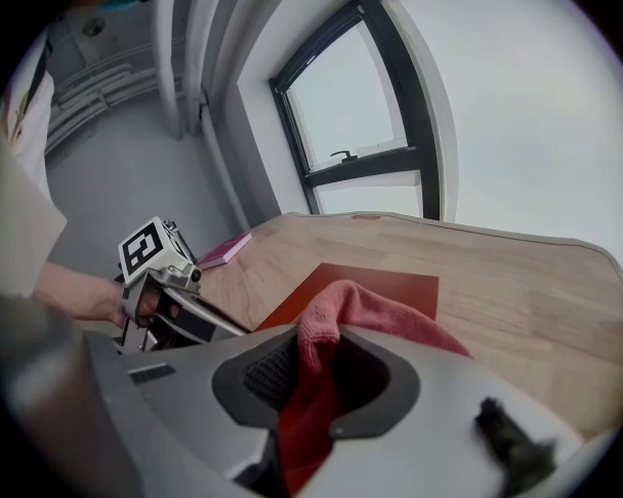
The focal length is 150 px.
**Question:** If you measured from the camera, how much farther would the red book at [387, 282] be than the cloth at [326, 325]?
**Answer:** About 80 mm

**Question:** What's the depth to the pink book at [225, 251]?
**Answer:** About 562 mm

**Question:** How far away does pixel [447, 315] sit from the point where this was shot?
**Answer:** About 130 mm

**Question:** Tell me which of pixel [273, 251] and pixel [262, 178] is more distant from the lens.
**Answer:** Pixel [262, 178]

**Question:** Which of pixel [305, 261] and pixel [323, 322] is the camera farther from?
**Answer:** Pixel [305, 261]

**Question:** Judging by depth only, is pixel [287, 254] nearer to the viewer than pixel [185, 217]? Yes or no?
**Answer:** Yes

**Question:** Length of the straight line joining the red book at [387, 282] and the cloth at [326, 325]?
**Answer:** About 114 mm

